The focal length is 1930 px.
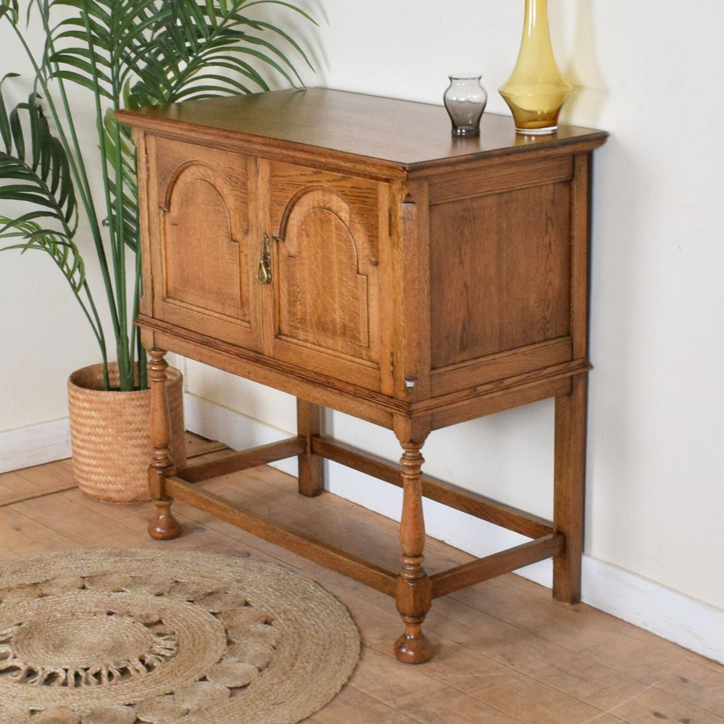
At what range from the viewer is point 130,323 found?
22.2 feet

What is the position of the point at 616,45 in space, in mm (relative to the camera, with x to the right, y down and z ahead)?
(554, -688, 4209)

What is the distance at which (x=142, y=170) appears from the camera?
5000mm

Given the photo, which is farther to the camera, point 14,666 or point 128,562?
point 128,562

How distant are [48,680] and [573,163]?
1.62 metres

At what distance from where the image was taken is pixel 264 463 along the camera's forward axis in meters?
5.82

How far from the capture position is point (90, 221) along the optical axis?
5.61 meters

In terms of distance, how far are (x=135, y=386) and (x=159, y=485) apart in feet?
2.02

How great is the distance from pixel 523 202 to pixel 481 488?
122 centimetres

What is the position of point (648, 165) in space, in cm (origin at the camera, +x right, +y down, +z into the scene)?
(62, -43, 418)

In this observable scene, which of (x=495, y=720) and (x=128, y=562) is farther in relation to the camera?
(x=128, y=562)

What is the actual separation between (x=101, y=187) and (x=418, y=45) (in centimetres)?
177

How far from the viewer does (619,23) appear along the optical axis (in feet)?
13.7

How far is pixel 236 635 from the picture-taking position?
14.8 feet

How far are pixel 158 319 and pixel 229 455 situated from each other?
0.97 meters

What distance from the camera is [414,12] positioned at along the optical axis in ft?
16.3

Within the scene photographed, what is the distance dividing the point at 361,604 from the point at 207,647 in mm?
514

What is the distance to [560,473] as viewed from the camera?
4.59 m

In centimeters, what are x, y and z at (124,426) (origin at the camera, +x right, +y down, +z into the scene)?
(-71, 19, 577)

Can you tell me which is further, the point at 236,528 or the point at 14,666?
the point at 236,528

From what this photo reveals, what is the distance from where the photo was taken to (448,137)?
4.23 metres
